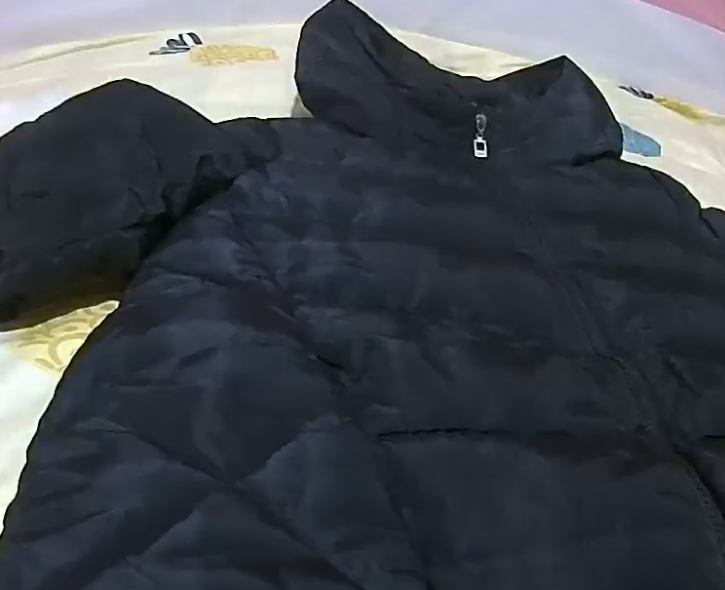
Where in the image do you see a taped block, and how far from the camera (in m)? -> This image doesn't seem to have a taped block in it.
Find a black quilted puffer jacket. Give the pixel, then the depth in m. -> x=416, y=402, 0.213 m
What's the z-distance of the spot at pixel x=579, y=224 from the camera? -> 0.386 m
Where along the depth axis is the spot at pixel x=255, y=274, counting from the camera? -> 0.268 m
